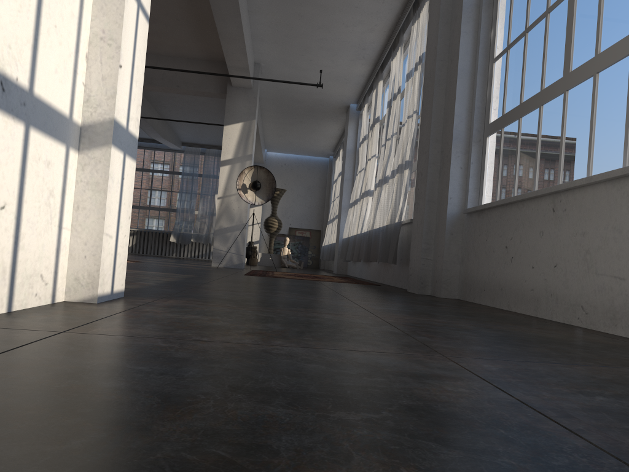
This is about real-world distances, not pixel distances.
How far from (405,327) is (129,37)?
1.80m

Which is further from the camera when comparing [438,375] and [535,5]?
[535,5]

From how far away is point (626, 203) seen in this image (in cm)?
281

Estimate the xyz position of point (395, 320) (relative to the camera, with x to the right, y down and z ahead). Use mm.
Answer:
(282, 351, 2632)

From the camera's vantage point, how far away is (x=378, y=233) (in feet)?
26.3

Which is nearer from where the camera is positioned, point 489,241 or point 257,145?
point 489,241

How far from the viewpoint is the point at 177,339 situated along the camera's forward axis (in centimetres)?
156

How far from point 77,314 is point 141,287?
153 cm

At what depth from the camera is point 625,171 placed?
9.11 ft

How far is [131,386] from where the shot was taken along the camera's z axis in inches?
39.1

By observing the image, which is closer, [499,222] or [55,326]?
[55,326]

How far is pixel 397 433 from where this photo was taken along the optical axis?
0.84 meters

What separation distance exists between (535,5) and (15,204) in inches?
162

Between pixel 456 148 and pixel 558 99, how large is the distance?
4.94 ft

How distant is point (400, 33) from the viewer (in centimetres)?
826

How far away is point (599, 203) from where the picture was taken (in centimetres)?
305

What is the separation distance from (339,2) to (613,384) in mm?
7476

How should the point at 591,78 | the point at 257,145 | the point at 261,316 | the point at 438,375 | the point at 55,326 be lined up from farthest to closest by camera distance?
the point at 257,145
the point at 591,78
the point at 261,316
the point at 55,326
the point at 438,375

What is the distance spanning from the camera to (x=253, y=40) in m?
9.42

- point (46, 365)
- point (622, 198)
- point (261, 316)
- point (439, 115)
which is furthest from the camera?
point (439, 115)

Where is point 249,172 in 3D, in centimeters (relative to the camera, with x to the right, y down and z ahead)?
(-161, -138, 997)

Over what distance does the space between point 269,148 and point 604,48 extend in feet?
52.1

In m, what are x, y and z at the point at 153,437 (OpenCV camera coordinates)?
(-0.25, 0.26, 0.73)
